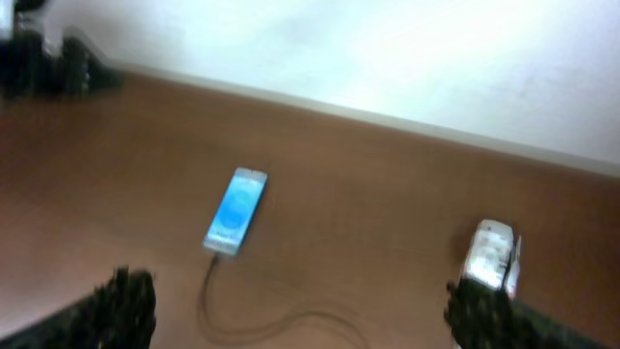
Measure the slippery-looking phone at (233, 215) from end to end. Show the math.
True size ≈ 18.0 cm
Opposite edges: (218, 251), (254, 171)
Size in the image = √((254 - 218)² + (251 - 171)²) = 88 px
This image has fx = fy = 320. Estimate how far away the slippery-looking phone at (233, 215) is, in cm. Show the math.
Distance from the camera = focal length · true size / size in the image = 320 · 18.0 / 88 = 65.5 cm
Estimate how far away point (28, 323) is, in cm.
56.2
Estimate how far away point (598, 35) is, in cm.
41.1
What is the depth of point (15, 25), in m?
0.311
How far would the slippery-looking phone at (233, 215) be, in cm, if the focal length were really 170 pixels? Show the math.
Distance from the camera = focal length · true size / size in the image = 170 · 18.0 / 88 = 34.8 cm
